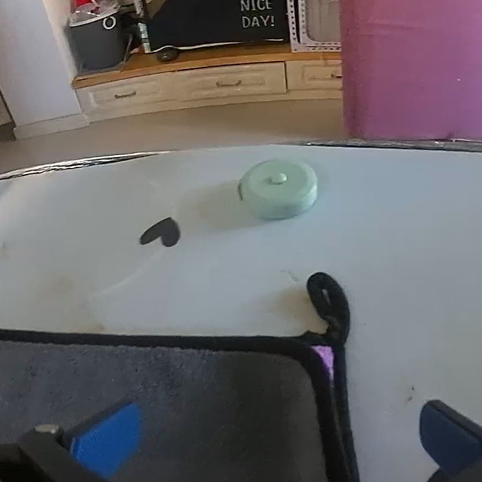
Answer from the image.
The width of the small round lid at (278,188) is 5.0 cm.
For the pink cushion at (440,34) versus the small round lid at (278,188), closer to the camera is the small round lid.
